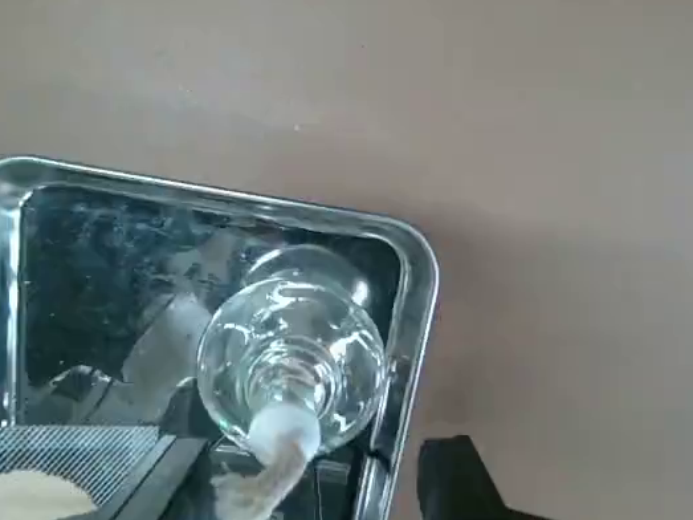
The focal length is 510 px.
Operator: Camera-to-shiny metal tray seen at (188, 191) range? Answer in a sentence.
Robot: The camera is 22.4 centimeters from the shiny metal tray seen at (188, 191).
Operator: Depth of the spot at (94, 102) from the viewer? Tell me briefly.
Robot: Estimated at 23.0 centimeters.
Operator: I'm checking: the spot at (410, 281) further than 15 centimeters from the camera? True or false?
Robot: True
